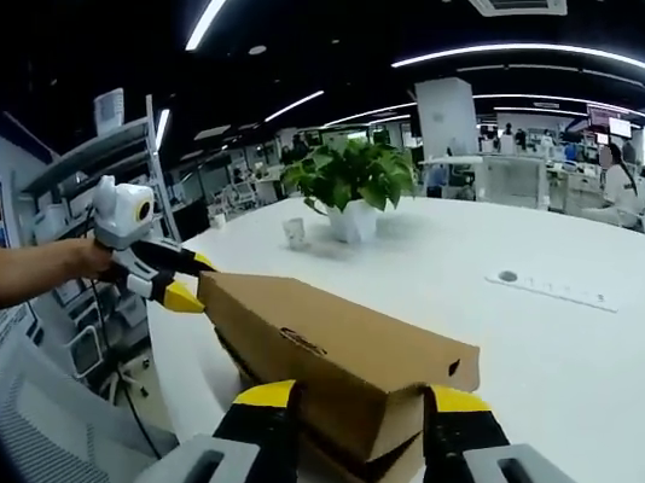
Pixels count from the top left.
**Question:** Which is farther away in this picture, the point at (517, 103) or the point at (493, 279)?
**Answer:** the point at (517, 103)

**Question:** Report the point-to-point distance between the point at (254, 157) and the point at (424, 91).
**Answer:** around 459.0 centimeters

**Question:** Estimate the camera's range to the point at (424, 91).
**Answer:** around 471.2 centimeters

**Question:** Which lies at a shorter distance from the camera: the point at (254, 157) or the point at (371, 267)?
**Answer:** the point at (371, 267)

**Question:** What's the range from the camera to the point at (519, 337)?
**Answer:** around 26.3 centimeters

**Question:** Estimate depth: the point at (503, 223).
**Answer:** around 65.9 centimeters

